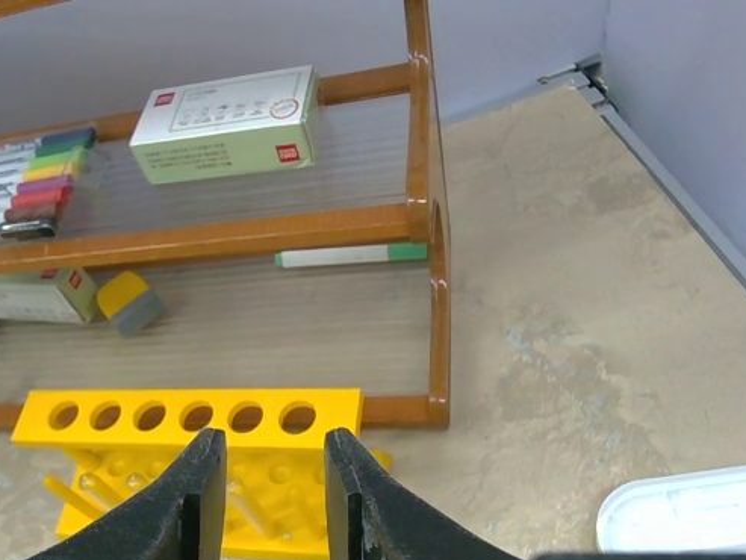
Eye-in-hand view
Measure the sideways offset of the yellow holed rack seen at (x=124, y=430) from the jaws. Use inches. Reply in plain English.
The left-right offset of the yellow holed rack with respect to the end effector is 3.7 in to the left.
I need the approach-axis distance from the fingertips to the yellow holed rack. Use inches. Reply in plain English.
The gripper's remaining advance to be level with the yellow holed rack is 5.6 in.
